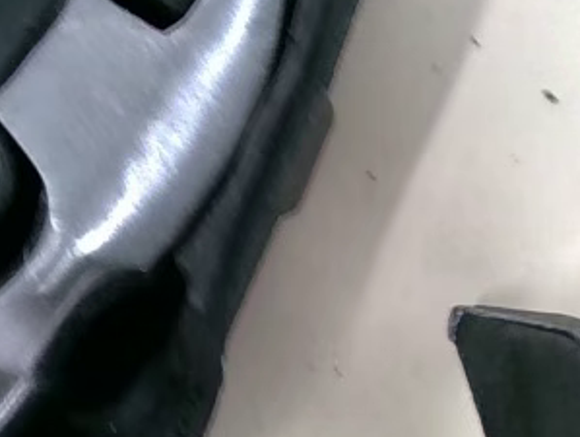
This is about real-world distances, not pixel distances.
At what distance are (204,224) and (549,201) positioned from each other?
0.175 ft

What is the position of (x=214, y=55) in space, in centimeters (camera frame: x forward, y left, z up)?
(10.7, 1.1, 2.2)

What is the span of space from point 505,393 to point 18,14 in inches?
3.32

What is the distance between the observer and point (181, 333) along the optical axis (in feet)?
0.339

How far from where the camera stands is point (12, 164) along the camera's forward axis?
11.1cm

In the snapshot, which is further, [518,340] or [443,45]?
[443,45]

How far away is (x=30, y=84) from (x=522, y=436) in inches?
3.20

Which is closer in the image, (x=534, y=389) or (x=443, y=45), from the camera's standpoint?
(x=534, y=389)

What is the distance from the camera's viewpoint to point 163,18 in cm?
11.0

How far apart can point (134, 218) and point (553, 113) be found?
65 mm

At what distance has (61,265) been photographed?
0.108 m

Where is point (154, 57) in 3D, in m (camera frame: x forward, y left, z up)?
(0.109, 0.019, 0.022)

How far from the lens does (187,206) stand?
10.4cm

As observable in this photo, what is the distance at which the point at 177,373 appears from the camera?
0.343 ft

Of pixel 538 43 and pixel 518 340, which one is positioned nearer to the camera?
pixel 518 340

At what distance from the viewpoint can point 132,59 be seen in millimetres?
109

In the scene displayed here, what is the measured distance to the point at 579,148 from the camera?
0.123 meters

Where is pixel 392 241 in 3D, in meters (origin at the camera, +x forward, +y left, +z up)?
(0.125, -0.016, -0.004)

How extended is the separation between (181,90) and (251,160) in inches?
0.58

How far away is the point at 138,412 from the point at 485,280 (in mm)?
56

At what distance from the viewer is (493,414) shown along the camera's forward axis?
0.100 m
